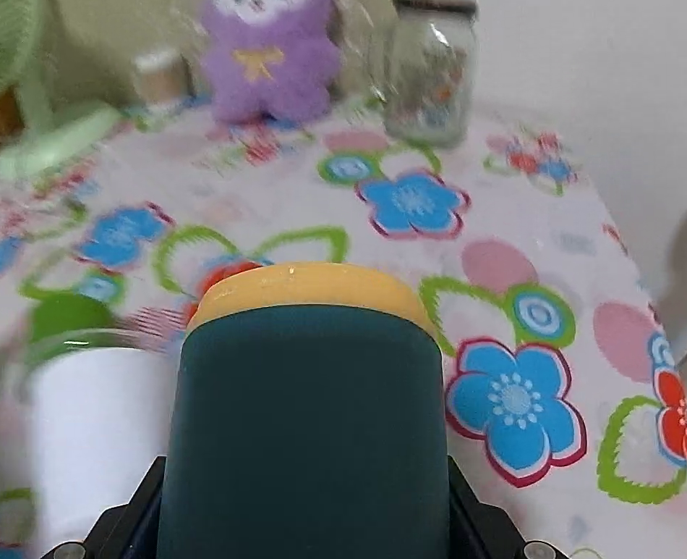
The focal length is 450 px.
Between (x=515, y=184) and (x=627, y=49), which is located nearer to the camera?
(x=515, y=184)

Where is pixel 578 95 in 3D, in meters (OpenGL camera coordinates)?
(0.291, 0.237, -0.465)

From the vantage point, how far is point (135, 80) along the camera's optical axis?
49.7 cm

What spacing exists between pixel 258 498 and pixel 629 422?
8.57 inches

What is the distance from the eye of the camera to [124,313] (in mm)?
248

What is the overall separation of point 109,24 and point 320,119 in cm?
30.9

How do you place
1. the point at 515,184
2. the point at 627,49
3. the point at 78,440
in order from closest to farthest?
the point at 78,440, the point at 515,184, the point at 627,49

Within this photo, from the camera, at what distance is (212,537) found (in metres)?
0.065

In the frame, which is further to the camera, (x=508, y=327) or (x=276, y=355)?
(x=508, y=327)

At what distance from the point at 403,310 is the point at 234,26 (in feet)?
1.279

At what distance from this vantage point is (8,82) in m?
0.320

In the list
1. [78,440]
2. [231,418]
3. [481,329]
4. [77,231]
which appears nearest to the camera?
[231,418]

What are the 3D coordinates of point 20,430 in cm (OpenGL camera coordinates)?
(-17.6, -7.6, -18.6)

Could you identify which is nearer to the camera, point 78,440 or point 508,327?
point 78,440

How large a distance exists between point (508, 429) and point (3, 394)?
11.12 inches

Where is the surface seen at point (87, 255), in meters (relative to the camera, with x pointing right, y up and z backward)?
(-0.185, 0.023, -0.289)

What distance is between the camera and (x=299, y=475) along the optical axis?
0.070 meters

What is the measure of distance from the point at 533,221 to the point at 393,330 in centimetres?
27.1

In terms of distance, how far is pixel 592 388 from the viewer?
0.213 metres

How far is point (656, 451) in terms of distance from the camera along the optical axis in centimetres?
18.3

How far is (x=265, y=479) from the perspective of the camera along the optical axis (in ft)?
0.229

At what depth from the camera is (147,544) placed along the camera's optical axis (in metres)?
0.072
